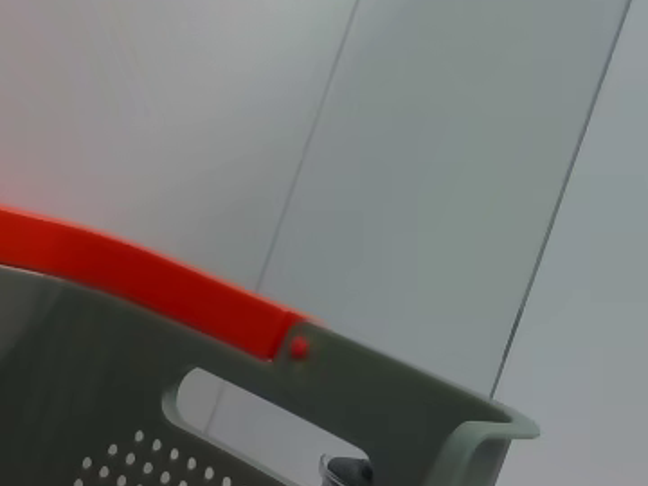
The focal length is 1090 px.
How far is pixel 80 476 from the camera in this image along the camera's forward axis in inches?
19.11

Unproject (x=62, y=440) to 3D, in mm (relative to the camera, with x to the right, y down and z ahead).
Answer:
(-112, 85, 488)

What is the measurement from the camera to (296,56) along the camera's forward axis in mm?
607

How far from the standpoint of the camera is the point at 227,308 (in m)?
0.470

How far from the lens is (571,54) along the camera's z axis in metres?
0.863

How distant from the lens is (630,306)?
90.7 centimetres

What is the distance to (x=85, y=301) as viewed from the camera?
1.619ft

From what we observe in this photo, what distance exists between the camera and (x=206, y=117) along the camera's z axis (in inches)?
22.37

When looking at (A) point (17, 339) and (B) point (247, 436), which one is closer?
(A) point (17, 339)

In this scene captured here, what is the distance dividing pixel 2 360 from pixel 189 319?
81 mm

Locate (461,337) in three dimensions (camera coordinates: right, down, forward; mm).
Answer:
(108, 75, 861)

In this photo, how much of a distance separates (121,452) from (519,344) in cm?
53.8

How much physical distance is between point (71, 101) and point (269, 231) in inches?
6.60

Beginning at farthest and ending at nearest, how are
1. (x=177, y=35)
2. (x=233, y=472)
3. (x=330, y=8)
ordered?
(x=330, y=8) > (x=177, y=35) > (x=233, y=472)

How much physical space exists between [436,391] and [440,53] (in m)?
0.362

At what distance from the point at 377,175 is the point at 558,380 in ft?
1.075

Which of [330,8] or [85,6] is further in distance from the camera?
[330,8]

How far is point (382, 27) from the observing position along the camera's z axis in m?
0.660

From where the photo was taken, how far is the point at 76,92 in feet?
1.644

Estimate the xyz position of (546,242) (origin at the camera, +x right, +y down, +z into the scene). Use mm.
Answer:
(192, -1, 937)

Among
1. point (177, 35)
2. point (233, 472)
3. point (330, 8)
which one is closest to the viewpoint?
point (233, 472)

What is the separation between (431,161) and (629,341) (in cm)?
27.7

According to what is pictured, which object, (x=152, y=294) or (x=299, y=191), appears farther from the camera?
(x=299, y=191)
